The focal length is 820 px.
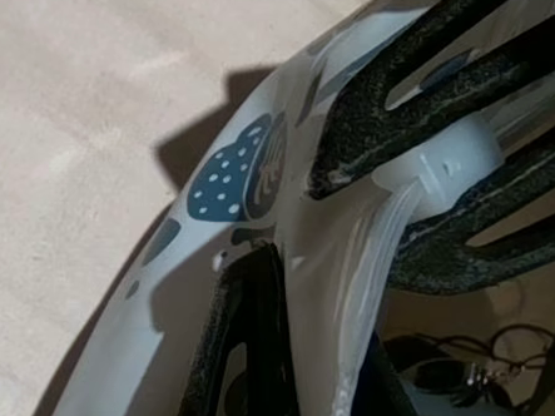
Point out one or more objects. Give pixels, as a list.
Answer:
- slider (454, 163)

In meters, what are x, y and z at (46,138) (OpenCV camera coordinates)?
(-0.063, -0.019, 0.222)

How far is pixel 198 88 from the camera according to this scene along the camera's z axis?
247mm

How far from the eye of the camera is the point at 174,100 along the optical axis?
0.795ft

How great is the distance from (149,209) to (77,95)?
0.04m

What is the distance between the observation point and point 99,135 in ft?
0.75

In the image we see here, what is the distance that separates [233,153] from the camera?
0.15m

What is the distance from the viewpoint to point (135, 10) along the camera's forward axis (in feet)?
0.81

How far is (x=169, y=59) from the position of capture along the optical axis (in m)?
0.25

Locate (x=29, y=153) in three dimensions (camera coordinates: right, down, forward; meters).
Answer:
(-0.067, -0.015, 0.218)

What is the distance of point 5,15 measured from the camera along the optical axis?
0.752 ft

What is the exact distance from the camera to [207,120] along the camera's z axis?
245 millimetres
